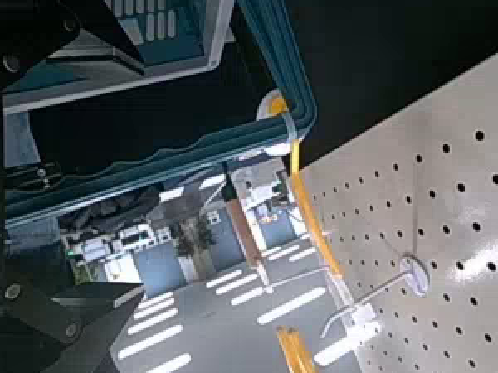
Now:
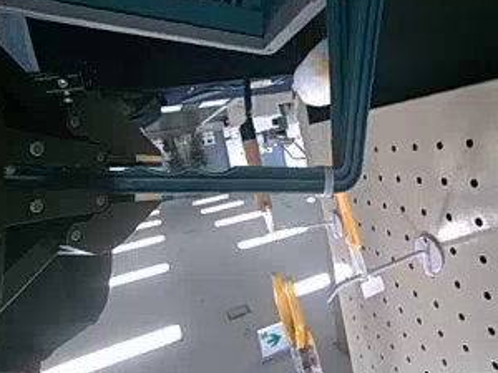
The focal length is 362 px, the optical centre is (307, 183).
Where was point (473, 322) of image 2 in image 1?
[471, 333]
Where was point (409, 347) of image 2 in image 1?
out of view
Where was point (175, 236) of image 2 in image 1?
[192, 323]
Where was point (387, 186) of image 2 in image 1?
[364, 217]
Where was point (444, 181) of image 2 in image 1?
[408, 199]
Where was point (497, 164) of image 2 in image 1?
[445, 172]
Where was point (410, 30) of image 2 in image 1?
[351, 74]
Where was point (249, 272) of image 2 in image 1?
[274, 347]
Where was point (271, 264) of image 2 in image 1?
hidden
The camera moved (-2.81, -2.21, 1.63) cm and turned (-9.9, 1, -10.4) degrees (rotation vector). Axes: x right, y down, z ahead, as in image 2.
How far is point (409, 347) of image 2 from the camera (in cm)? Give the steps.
Same point in image 1: out of view, so can't triangulate
Depth by eye ≈ 37.9 cm
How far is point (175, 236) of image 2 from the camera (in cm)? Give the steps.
Same point in image 1: (192, 323)
Lens distortion: small
Corrected for the turn = (192, 323) rotated by (9.9, -1, 10.4) degrees = (173, 234)
Parallax in x = 173 - 175 = -2 px, too small to triangulate
Depth by eye ≈ 410.1 cm
